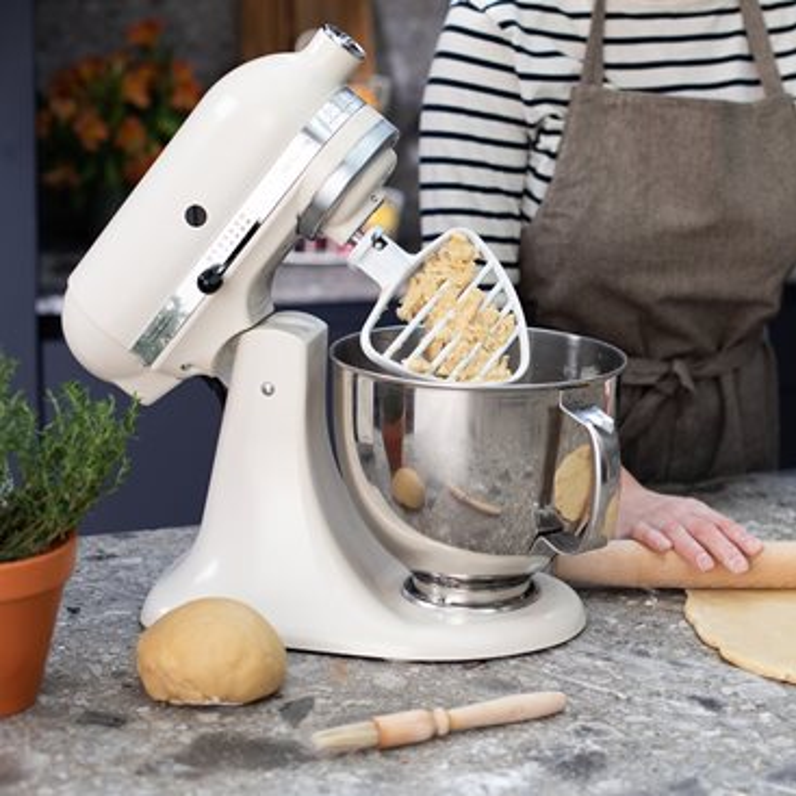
Calculate the distance from the ball of dough at (211, 656) to the stainless steel mixing bowl at (480, 465).
Answer: 0.8 feet
Am I right that the stainless steel mixing bowl at (480, 465) is wider than 2 feet?
Answer: no
Quick one: is the ball of dough at (211, 656) under 0.5 feet wide?
Answer: yes
